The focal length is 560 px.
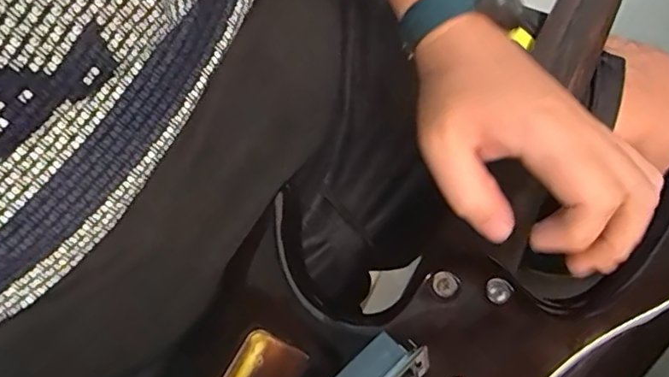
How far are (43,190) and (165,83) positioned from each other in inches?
2.56

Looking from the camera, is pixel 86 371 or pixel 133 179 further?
pixel 86 371

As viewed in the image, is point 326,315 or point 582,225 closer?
point 582,225

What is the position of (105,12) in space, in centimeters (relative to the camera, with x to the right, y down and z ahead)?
(-8.1, -6.3, 21.9)

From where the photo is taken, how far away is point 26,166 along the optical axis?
0.239m

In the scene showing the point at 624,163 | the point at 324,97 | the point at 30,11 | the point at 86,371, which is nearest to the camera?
the point at 30,11

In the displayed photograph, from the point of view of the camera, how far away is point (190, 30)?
26.1 centimetres

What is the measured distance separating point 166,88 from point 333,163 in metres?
0.154

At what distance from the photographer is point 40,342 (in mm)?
280

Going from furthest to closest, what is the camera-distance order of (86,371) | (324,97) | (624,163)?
(324,97) → (86,371) → (624,163)

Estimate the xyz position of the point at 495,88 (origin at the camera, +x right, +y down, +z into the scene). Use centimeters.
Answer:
(8.6, -5.3, 28.7)

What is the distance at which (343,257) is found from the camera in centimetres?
39.3

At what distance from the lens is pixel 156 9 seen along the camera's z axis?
0.749 ft

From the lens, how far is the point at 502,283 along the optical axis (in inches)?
12.42

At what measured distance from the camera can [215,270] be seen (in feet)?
1.028

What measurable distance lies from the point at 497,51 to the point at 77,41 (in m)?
0.206

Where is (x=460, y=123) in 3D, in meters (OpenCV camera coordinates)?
(0.067, -0.034, 0.283)

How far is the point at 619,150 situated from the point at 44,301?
0.915 ft

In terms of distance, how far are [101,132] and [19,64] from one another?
0.159 feet

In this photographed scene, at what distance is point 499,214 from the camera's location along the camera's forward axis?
290mm

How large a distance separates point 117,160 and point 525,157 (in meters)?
0.190

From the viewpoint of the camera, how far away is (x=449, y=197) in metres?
0.294
